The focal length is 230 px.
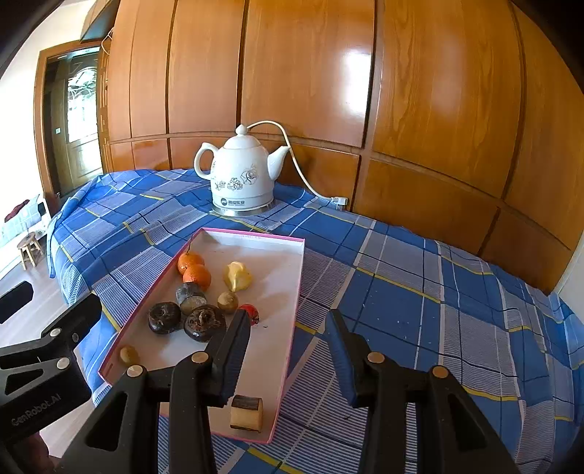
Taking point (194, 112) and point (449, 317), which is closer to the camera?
point (449, 317)

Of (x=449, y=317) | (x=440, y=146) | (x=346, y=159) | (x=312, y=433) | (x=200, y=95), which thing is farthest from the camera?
(x=200, y=95)

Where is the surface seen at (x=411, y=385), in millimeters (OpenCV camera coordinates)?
(46, 49, 63)

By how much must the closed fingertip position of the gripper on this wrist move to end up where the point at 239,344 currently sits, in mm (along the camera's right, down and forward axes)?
(-22, 3, -37)

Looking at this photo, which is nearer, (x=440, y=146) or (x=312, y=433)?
(x=312, y=433)

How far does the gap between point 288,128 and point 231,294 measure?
18.92 inches

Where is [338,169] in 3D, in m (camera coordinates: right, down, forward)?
(0.132, -0.220, 0.540)

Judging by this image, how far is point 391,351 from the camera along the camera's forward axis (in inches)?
9.56

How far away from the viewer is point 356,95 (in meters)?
0.41

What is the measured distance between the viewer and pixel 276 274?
1.105 ft

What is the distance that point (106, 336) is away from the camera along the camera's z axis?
0.693 feet

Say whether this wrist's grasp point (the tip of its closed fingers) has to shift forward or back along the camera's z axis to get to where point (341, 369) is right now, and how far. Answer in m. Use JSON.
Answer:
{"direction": "back", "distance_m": 0.047}

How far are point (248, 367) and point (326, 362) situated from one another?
87 millimetres

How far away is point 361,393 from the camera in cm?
6.4

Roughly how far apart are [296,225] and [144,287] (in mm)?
315

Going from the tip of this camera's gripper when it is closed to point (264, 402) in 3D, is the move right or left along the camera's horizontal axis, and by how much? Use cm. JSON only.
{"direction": "left", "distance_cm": 2.3}

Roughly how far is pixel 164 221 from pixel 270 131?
0.38 m

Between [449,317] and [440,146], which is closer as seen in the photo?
[449,317]

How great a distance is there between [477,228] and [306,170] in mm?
492

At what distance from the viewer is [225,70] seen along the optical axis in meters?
0.50

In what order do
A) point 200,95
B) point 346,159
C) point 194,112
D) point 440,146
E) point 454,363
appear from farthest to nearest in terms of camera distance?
point 194,112, point 200,95, point 346,159, point 440,146, point 454,363

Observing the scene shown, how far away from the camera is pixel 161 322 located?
21.9 cm

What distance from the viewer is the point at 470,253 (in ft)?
1.45

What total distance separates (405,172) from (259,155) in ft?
1.13

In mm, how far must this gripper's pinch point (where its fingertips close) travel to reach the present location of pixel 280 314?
152

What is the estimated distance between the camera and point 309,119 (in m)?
0.50

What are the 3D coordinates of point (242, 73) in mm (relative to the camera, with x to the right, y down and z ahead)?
(-133, -539, 494)
